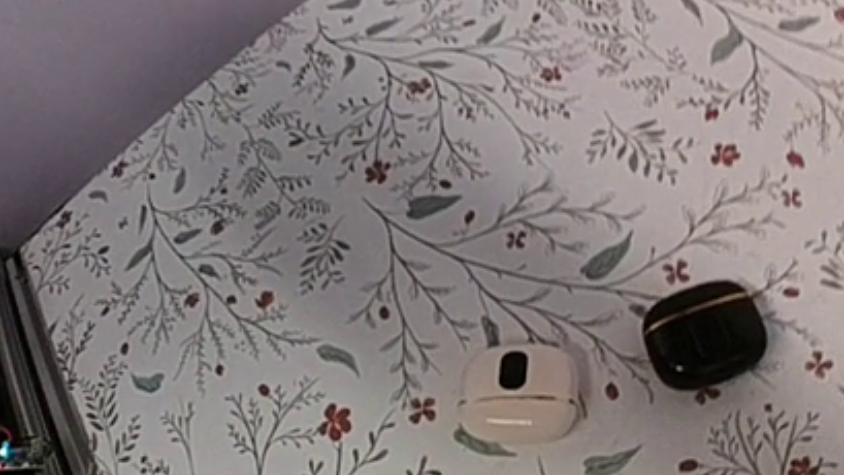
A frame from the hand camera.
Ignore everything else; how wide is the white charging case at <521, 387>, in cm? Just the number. 5.1
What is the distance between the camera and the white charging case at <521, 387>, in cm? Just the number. 29.6
